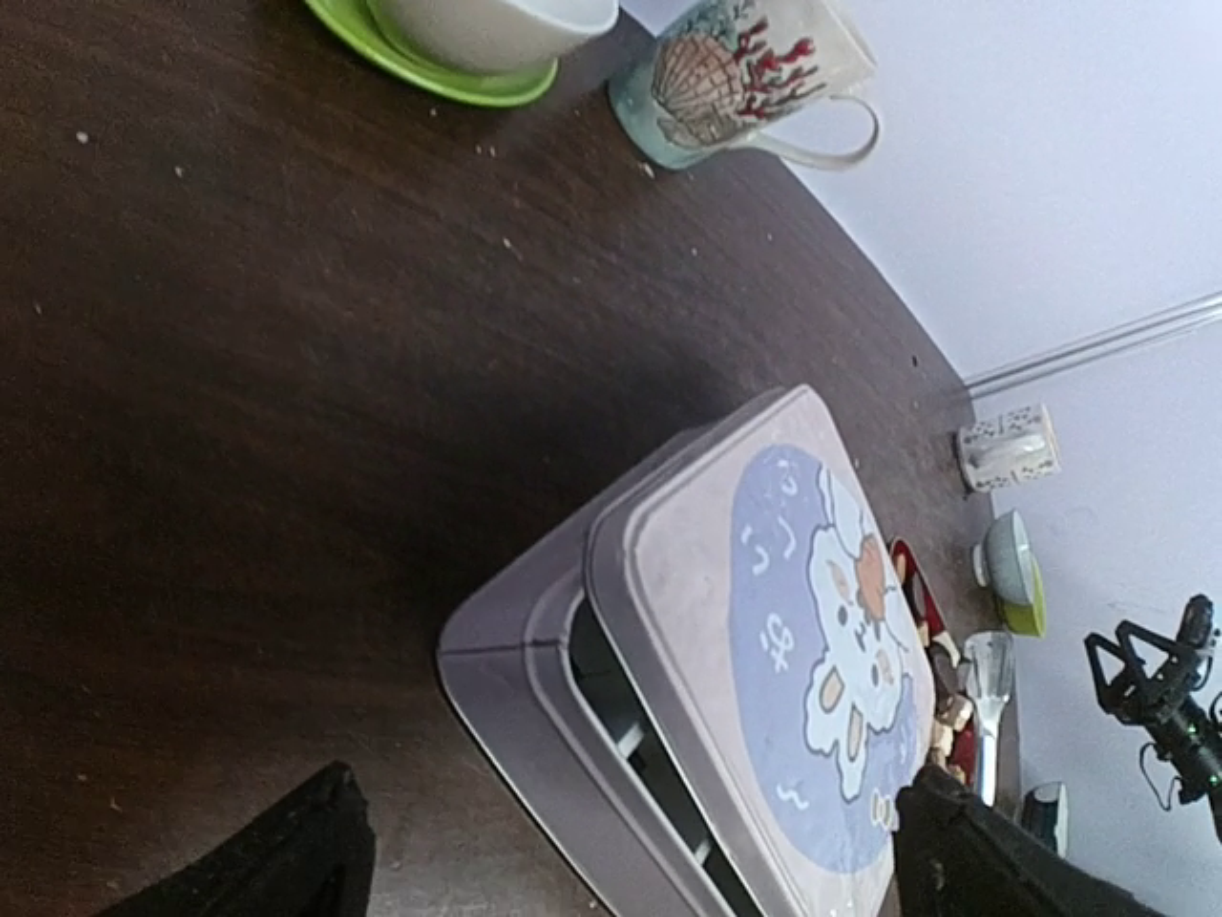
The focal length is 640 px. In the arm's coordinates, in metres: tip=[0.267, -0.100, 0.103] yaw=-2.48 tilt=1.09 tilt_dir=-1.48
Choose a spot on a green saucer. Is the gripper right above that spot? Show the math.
Green saucer: pixel (422, 71)
Where the gripper would land: (378, 769)
Offset right in the picture ~ -0.043 m (measured in the arm's xy plane; from this camera angle, the point appears right of the landing spot)
Offset up in the picture ~ 0.244 m
Picture right, in the arm's axes = (cos(yaw), sin(yaw)) = (cos(-2.48), sin(-2.48)) = (-0.789, -0.614)
Picture up, in the arm's axes = (-sin(yaw), cos(yaw)) = (0.614, -0.789)
Move = offset right * picture right + offset up * picture up = -0.043 * (-0.789, -0.614) + 0.244 * (0.614, -0.789) = (0.184, -0.166) m
Target = tip + move = (0.267, -0.100) + (0.184, -0.166) = (0.451, -0.266) m
Length of the move = sqrt(0.184**2 + (-0.166)**2) = 0.248 m
Lined up (within 0.02 m)? 0.248 >= 0.02, so no
